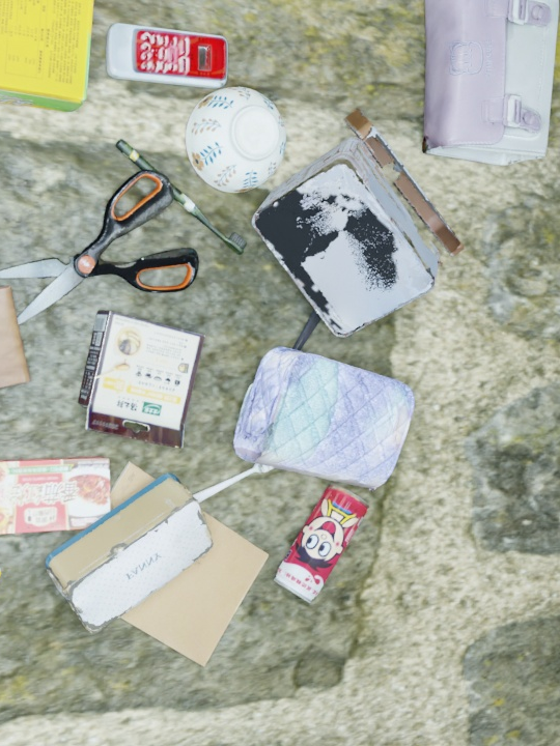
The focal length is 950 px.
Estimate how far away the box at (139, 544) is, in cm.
99.5
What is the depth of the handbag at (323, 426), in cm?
107.0
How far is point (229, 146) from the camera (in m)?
0.994
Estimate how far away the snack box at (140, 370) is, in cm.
101.0
